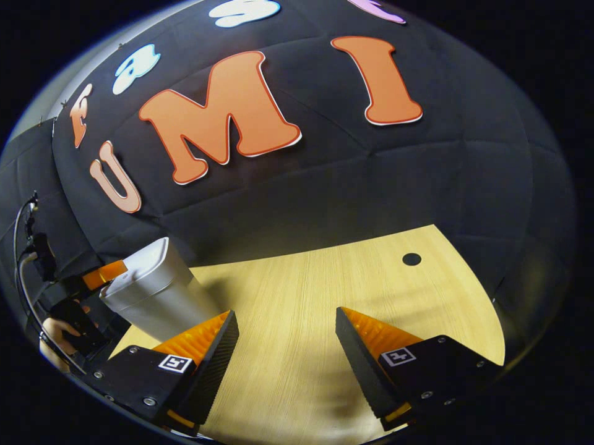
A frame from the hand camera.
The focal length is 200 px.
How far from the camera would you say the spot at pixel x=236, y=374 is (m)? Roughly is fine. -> ~0.33 meters
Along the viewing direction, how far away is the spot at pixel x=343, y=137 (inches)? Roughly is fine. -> ~16 inches
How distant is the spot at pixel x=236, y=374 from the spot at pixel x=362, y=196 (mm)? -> ~609 millimeters
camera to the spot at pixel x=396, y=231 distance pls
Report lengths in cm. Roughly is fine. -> ~59 centimeters
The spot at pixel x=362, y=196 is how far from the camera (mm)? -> ~505 millimeters
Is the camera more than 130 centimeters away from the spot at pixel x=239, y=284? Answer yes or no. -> no
